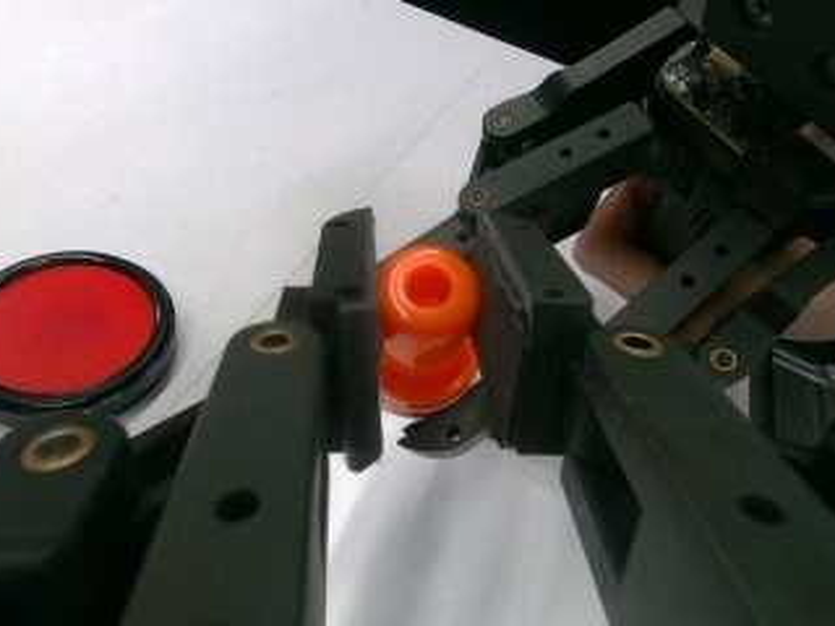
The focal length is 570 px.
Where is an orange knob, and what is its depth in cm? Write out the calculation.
Position in the image: (426, 280)
Opposite edges: (429, 246), (429, 410)
Span in the image = 410 - 246 = 164 px
Real span: about 3.1 cm
Depth = focal length * real span / span in the image = 570 * 3.1 / 164 = 10.8 cm
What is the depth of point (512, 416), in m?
0.087
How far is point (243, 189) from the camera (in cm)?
27.1
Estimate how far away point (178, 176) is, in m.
0.267
